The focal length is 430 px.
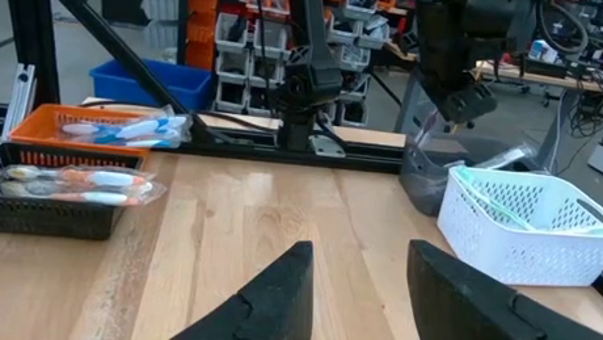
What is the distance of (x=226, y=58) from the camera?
232.7 centimetres

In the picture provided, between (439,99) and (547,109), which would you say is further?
(547,109)

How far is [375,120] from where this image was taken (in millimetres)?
3338

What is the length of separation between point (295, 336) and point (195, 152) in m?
0.61

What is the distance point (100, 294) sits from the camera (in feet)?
1.26

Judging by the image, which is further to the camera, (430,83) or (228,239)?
(430,83)

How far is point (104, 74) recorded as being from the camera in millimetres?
2097

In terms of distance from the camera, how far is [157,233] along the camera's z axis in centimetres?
47.7

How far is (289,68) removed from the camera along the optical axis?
627mm

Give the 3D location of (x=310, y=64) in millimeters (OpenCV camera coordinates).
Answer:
(13, -149, 608)

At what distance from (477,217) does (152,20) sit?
2.56 metres

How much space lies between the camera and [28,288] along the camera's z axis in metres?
0.38

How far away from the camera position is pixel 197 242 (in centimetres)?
47.3

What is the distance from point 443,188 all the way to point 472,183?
0.129 ft

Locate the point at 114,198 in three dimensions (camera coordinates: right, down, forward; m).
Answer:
(-0.180, 0.028, 0.414)

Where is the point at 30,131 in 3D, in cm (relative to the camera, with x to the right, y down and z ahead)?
(-33.3, -4.6, 53.1)

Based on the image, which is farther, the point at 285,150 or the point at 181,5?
the point at 181,5

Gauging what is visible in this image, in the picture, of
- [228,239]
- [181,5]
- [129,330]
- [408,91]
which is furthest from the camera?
[408,91]

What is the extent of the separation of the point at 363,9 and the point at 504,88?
12.023 feet

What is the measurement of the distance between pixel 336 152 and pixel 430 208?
0.18 meters

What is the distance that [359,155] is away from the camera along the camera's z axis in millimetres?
707

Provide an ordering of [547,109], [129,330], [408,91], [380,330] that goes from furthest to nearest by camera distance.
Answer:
[547,109]
[408,91]
[380,330]
[129,330]

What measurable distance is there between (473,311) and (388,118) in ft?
11.32
